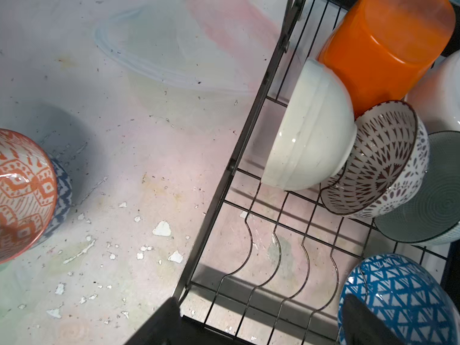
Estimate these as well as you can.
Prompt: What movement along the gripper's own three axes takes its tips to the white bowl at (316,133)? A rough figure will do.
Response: right by 45 mm, then up by 52 mm, then forward by 96 mm

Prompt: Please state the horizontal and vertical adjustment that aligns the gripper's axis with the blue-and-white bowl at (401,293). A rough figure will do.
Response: right by 141 mm, then down by 88 mm

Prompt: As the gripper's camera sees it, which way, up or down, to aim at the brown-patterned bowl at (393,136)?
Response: up

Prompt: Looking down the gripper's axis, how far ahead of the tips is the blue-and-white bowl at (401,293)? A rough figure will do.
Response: ~74 mm

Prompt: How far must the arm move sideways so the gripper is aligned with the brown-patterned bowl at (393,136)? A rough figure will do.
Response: right by 138 mm

